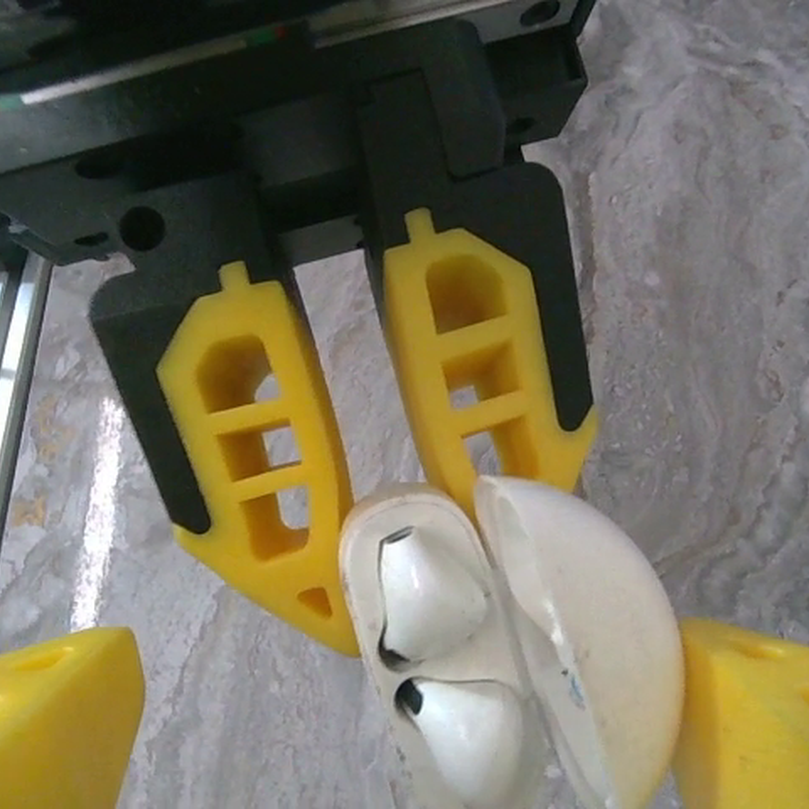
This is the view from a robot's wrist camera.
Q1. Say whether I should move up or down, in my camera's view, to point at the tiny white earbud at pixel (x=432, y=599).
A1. up

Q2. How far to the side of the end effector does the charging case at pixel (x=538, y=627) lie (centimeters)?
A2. 1.8 centimeters right

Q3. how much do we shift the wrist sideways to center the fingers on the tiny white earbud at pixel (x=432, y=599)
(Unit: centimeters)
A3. 0.5 centimeters right

